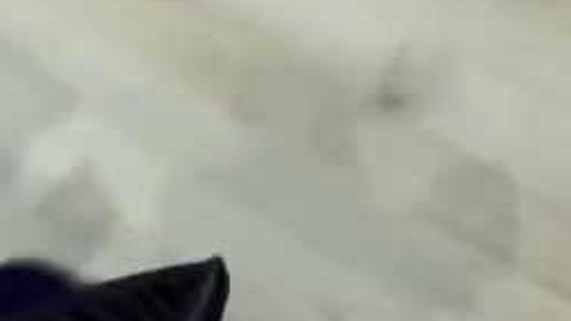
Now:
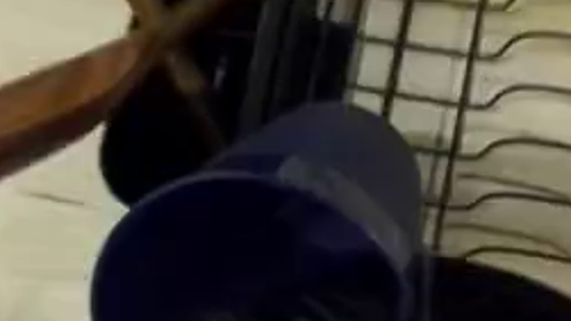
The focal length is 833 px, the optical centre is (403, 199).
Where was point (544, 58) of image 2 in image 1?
out of view
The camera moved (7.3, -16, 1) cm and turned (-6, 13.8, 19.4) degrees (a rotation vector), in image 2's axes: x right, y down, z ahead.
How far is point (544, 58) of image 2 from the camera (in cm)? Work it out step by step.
In image 1: out of view, so can't triangulate
Depth ≈ 46.0 cm
